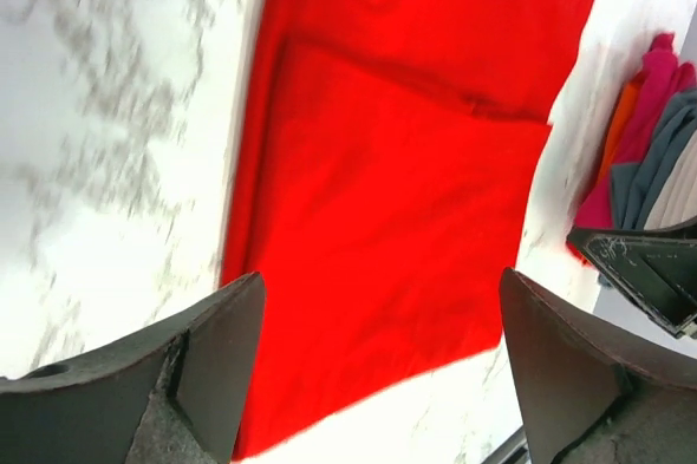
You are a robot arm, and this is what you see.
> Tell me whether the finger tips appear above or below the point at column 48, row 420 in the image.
Above
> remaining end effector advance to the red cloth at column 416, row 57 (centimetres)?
Roughly 13.1 centimeters
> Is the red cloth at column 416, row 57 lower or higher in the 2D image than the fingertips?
Higher
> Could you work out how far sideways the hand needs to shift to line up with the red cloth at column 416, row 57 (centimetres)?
Right by 1.8 centimeters
